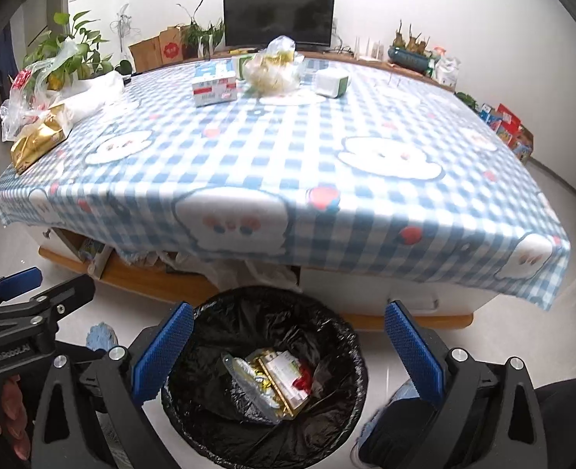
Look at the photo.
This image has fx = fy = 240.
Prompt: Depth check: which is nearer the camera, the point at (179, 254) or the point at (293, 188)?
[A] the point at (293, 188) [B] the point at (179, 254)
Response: A

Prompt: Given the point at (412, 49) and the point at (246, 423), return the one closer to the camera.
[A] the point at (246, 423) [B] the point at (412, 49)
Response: A

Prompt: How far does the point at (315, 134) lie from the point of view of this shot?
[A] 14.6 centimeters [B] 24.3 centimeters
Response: B

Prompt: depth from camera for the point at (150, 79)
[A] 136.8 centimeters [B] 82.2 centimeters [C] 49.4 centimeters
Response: C

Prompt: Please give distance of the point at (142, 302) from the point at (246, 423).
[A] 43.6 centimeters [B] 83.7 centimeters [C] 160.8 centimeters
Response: A

